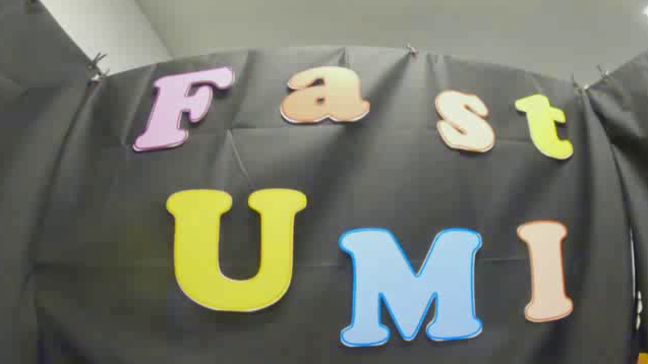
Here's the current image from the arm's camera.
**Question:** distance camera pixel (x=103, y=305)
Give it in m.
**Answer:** Pixel (x=103, y=305) sits about 0.681 meters away.

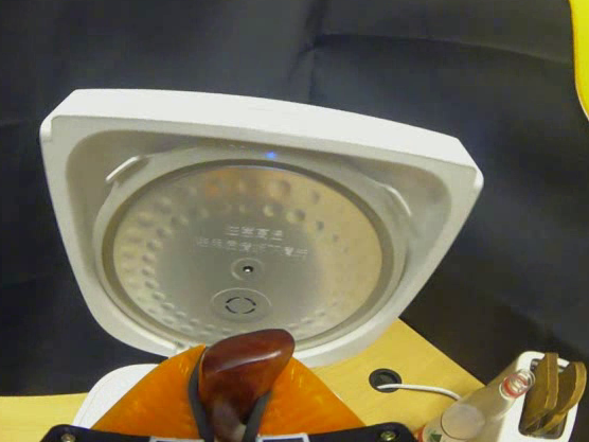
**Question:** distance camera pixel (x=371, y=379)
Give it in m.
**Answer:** Pixel (x=371, y=379) sits about 0.482 meters away.

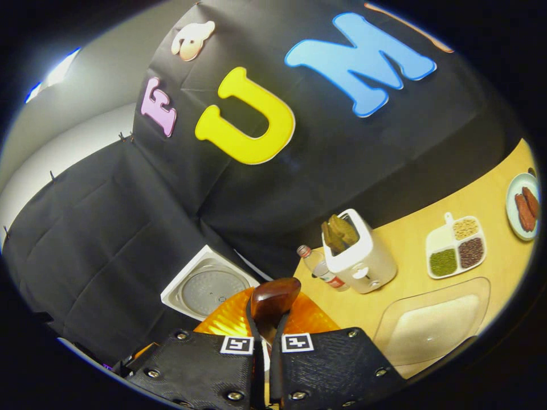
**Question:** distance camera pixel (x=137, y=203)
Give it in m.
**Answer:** Pixel (x=137, y=203) sits about 0.791 meters away.

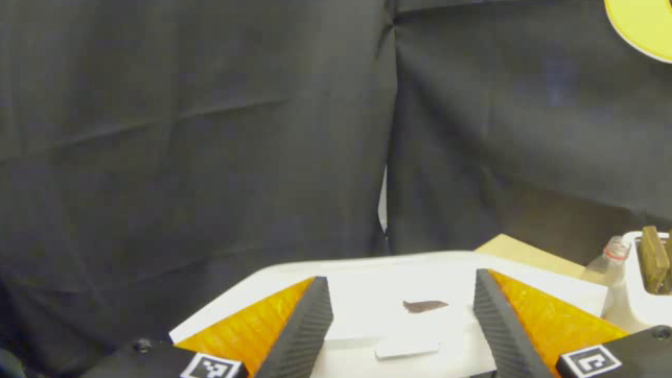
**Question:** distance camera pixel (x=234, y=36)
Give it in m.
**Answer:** Pixel (x=234, y=36) sits about 0.614 meters away.

